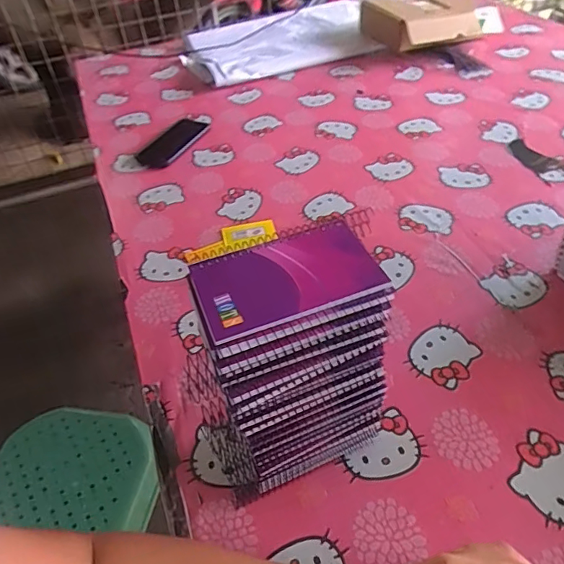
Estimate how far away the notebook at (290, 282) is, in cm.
35.9
